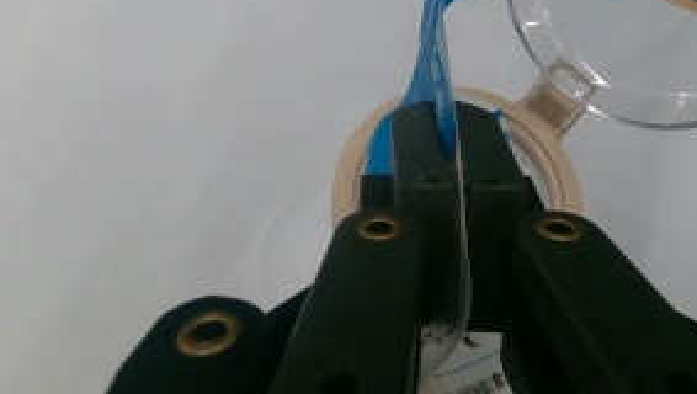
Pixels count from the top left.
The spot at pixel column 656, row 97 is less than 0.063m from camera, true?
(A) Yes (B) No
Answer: (B) No
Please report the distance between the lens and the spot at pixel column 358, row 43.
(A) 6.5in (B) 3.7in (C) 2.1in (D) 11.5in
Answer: (D) 11.5in
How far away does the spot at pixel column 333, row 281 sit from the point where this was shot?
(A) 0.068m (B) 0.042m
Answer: (A) 0.068m
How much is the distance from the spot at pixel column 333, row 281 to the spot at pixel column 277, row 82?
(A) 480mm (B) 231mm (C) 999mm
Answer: (B) 231mm
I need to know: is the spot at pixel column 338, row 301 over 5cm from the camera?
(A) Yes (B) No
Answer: (A) Yes
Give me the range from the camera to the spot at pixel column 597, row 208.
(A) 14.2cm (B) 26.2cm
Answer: (B) 26.2cm
